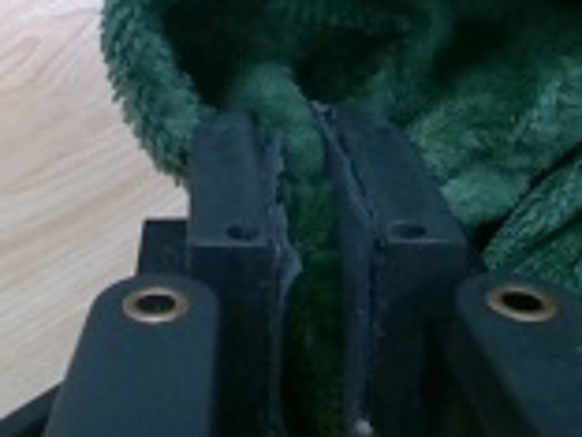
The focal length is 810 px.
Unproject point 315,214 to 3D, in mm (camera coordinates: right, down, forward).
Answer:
(3, -1, 99)

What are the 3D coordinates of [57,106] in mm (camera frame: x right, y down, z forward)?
(-79, -38, 267)

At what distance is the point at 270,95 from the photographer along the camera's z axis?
0.11 meters

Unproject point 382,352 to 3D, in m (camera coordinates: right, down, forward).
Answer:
(0.009, 0.013, 0.082)

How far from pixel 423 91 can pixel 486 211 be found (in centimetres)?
2.3

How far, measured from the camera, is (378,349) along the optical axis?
0.08m

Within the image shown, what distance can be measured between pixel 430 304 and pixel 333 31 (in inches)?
2.38

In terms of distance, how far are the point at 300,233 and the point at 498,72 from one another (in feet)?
0.17

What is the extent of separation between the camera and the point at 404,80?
13.2 centimetres

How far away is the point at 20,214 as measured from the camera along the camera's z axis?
0.24m

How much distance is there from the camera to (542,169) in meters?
0.12

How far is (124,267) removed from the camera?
0.24 meters

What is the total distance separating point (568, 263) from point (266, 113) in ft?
0.16

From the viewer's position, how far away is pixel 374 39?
5.13 inches

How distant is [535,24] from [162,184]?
14.3 centimetres

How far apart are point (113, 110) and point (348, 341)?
0.644 ft

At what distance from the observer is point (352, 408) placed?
8.8 cm

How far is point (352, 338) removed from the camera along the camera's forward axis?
0.290ft
